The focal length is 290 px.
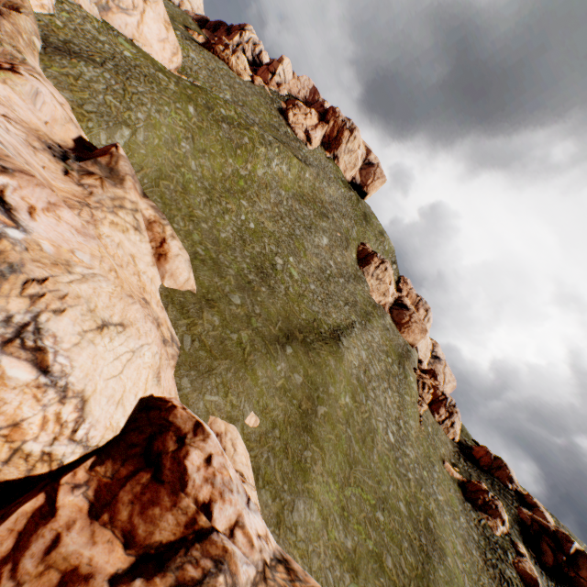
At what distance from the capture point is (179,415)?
1100cm

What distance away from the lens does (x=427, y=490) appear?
32.7 m

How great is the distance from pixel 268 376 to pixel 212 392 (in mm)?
5750

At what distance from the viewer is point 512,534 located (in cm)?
3788

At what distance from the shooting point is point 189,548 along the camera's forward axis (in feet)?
26.7

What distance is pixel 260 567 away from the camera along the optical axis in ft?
30.0

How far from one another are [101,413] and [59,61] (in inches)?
1069

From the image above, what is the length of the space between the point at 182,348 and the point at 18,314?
10645 mm

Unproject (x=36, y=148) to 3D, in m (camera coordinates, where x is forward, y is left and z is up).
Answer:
(15.37, 13.47, 7.61)

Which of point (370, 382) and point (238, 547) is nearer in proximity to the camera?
point (238, 547)

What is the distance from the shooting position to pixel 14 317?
7.59 metres

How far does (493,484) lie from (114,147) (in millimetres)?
64978

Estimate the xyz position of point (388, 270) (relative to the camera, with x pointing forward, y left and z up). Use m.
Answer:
(65.38, -21.14, 5.21)

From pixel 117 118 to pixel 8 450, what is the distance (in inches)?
1006

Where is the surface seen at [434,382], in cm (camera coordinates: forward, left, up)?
(5612, -2692, -1693)

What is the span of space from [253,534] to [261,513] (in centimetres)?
667

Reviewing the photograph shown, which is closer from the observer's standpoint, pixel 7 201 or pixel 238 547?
pixel 7 201

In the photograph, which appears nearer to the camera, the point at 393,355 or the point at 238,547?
the point at 238,547

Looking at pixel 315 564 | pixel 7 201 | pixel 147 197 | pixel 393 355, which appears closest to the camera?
pixel 7 201

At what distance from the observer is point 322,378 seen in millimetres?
27547

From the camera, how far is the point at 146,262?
1927 centimetres

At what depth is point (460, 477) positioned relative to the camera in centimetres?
4256

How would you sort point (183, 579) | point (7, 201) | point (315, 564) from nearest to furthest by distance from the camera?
point (183, 579), point (7, 201), point (315, 564)
